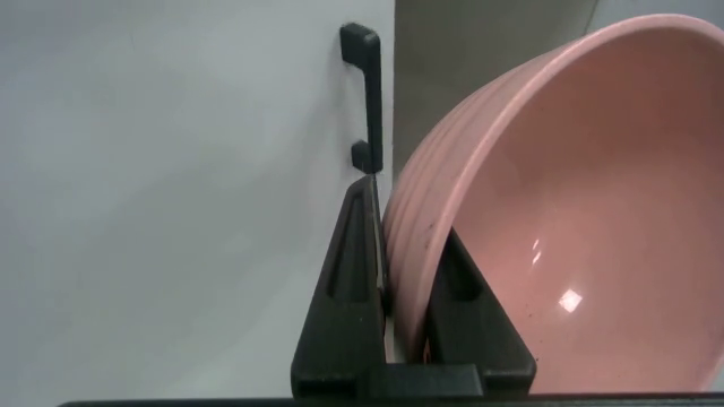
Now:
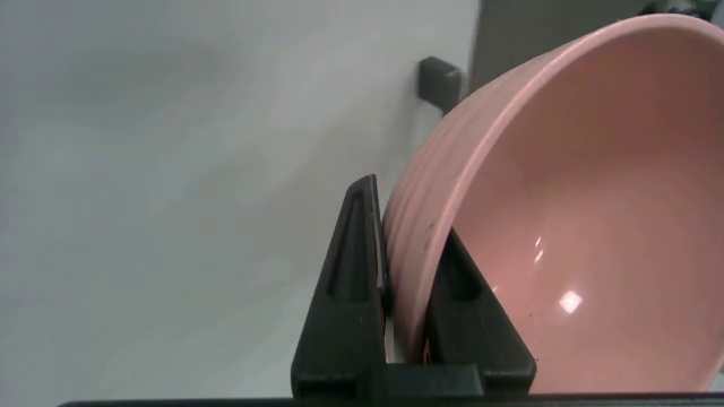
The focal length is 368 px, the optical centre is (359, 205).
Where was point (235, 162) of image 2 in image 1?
[164, 116]
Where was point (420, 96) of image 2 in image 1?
[345, 61]
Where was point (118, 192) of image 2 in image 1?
[54, 138]
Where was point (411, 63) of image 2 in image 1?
[332, 31]
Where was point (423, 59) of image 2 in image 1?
[343, 25]
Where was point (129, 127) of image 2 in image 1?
[58, 78]
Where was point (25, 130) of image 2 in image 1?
out of view
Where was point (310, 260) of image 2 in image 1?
[254, 217]
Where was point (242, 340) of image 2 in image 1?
[195, 293]
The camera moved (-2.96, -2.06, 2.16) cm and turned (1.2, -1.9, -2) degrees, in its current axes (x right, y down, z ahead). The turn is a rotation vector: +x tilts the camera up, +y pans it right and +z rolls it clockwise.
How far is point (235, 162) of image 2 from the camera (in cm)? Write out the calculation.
Same point in image 1: (164, 116)
Lens distortion: small
Corrected for the turn = (164, 116) rotated by (-1.2, 1.9, 2) degrees = (183, 119)
Disparity in x = 183 - 235 = -52 px
Pixels from centre = 183 - 359 = -176 px
Depth = (focal length · move right - pixels from centre · move ahead) / disparity = (368 · (-2.96) - (-176) · 2.16) / (-52) = (-1089.28 - (-380.16)) / (-52) = -709.12 / (-52) = 13.6 cm
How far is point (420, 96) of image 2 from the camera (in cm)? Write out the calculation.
Same point in image 1: (345, 61)
Lens distortion: small
Corrected for the turn = (345, 61) rotated by (-1.2, 1.9, 2) degrees = (362, 70)
Disparity in x = 362 - 420 = -58 px
Pixels from centre = 362 - 359 = 3 px
Depth = (focal length · move right - pixels from centre · move ahead) / disparity = (368 · (-2.96) - 3 · 2.16) / (-58) = (-1089.28 - 6.48) / (-58) = -1095.76 / (-58) = 18.9 cm
